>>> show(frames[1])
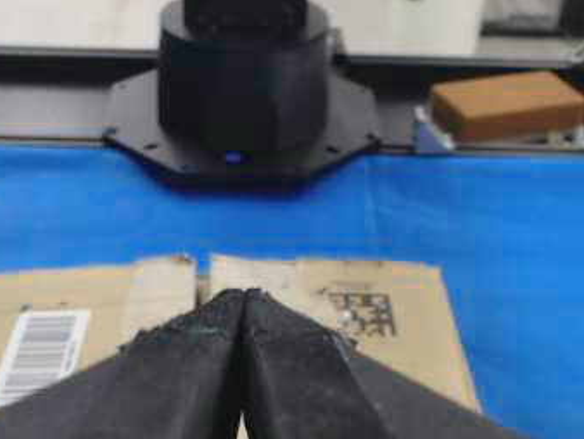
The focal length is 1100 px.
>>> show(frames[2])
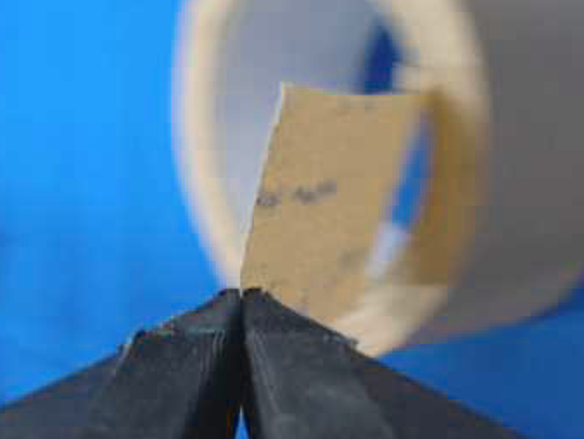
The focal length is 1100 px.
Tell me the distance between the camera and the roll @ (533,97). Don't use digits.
Two hundred thirteen millimetres
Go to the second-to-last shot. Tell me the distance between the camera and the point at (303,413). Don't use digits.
Ninety-two millimetres
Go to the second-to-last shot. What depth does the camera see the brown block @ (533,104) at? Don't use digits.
Eight hundred sixty-nine millimetres
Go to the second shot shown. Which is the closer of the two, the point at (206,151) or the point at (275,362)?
The point at (275,362)
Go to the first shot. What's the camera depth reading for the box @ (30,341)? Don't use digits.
Four hundred thirty-nine millimetres
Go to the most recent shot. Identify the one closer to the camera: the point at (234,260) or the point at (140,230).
The point at (234,260)
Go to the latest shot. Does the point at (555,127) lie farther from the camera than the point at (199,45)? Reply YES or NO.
NO
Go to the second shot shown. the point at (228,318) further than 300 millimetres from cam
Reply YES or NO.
NO
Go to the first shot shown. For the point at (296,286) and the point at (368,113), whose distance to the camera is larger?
The point at (368,113)
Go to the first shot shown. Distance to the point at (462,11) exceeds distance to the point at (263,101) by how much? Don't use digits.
One thousand nine hundred seventy-nine millimetres
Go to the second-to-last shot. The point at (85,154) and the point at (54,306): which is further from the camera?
The point at (85,154)
